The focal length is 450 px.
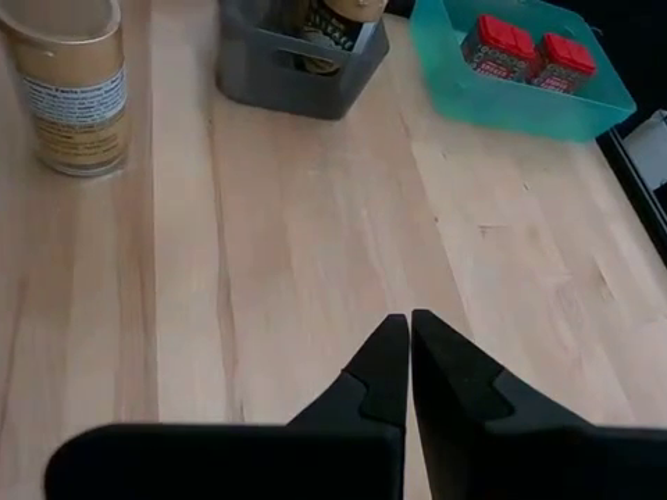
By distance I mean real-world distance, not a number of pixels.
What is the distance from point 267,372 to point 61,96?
0.654ft

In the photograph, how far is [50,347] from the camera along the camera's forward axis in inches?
10.44

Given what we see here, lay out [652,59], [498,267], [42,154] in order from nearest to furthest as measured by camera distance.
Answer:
[42,154], [498,267], [652,59]

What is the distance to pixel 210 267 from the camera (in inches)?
12.55

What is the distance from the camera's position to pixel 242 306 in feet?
1.025

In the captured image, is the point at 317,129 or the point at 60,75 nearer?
the point at 60,75

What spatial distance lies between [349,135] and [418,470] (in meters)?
0.289

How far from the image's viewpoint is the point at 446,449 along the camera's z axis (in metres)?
0.072

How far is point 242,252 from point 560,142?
42.9 cm

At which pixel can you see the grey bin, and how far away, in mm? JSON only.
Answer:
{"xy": [300, 56], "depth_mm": 373}

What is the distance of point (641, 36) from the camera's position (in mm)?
1547

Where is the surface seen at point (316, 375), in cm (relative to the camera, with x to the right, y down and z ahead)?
(-1.1, 8.5, 30.5)

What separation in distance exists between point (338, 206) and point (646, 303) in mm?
347

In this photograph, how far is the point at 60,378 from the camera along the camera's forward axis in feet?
0.851

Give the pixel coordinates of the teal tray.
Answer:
(521,85)

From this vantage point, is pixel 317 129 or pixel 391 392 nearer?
pixel 391 392

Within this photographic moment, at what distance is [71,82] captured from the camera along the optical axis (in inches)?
9.95

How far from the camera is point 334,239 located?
1.191 ft

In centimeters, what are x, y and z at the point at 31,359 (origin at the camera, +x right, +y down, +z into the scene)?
(-16.6, 6.0, 25.9)
